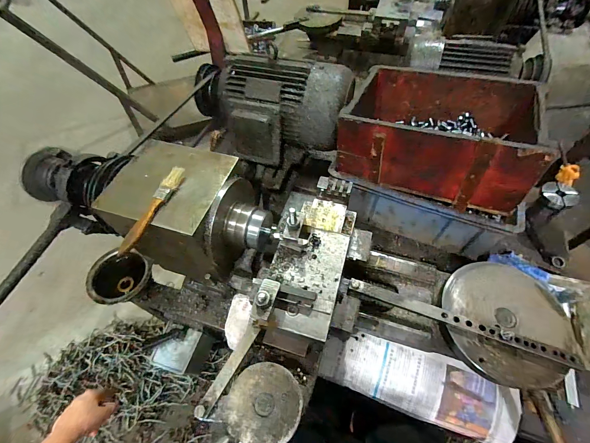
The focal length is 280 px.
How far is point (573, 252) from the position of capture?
1.39 m

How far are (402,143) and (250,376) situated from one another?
1.554 feet

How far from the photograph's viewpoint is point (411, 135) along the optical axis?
20.38 inches

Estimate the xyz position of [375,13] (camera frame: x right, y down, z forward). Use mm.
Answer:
(293, -752, 1020)

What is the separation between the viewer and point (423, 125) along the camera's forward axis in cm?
70.1

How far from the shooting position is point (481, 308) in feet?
1.53

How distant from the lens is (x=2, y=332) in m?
1.27

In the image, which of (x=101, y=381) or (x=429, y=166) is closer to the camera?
(x=429, y=166)

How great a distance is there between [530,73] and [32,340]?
7.254 ft

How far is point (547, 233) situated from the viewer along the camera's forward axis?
2.240 ft

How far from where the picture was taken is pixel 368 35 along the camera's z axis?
1.04 meters

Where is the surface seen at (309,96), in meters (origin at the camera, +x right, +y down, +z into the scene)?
(0.031, -0.270, 0.610)

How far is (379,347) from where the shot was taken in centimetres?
53.6

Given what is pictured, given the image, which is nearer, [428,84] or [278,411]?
[278,411]

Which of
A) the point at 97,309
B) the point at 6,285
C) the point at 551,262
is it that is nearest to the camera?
the point at 6,285

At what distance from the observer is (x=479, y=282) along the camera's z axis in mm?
486

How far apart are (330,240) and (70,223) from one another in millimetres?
470

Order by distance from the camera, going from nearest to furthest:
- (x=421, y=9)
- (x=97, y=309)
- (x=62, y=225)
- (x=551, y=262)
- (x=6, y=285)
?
(x=6, y=285)
(x=62, y=225)
(x=551, y=262)
(x=97, y=309)
(x=421, y=9)

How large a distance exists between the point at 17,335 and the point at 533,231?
6.744 ft

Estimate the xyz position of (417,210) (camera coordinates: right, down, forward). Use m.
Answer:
(0.277, -0.024, 0.639)

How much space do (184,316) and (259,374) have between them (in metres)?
0.31

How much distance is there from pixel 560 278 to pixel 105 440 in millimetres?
1546

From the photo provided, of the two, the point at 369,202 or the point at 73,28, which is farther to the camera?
the point at 73,28
